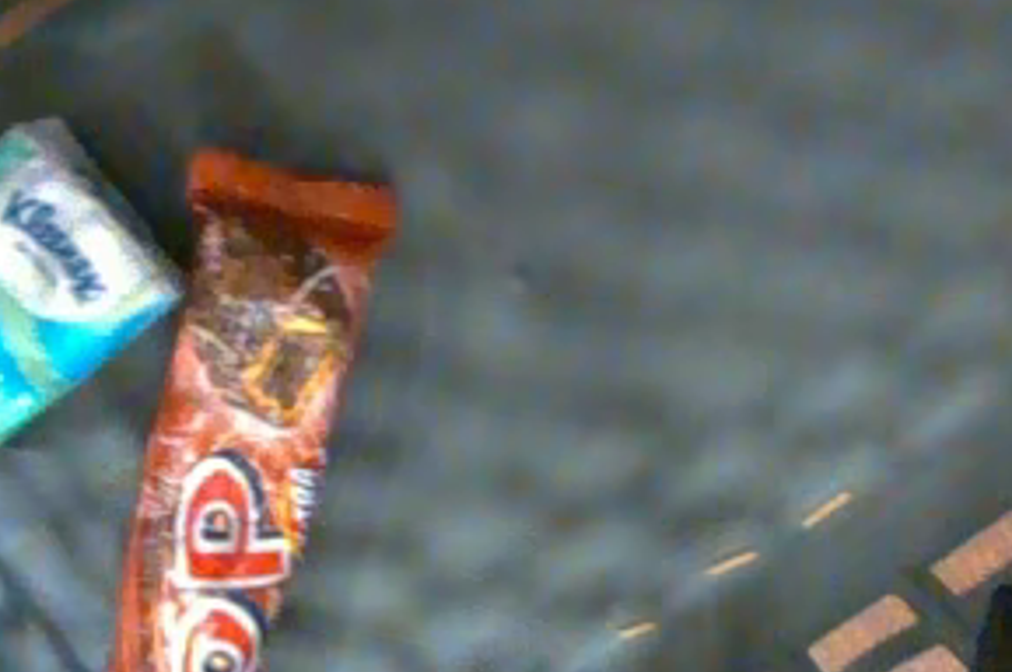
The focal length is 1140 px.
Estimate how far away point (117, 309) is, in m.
0.259
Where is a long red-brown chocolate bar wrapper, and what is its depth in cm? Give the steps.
Location: (292, 232)
Endpoints: (145, 480), (310, 513)
Apparent size = √((310 - 145)² + (513 - 480)²) = 168 px
Physical size ≈ 4.3 cm
Distance from the camera = focal length × physical size / apparent size = 1140 × 4.3 / 168 = 29.2 cm
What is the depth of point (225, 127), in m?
0.280
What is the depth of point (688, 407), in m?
0.293
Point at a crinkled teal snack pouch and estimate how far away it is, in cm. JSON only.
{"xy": [29, 281], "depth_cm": 25.4}
